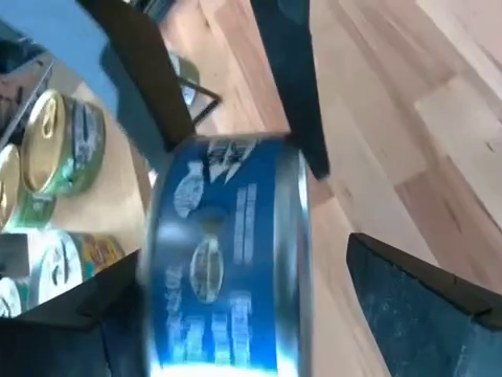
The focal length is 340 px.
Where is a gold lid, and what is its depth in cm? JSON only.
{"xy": [44, 130], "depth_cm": 26.8}
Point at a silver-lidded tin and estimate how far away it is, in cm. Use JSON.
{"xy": [224, 273], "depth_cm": 7.0}
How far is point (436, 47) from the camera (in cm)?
25.4
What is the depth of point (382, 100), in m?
0.276
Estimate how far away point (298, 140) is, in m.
0.086
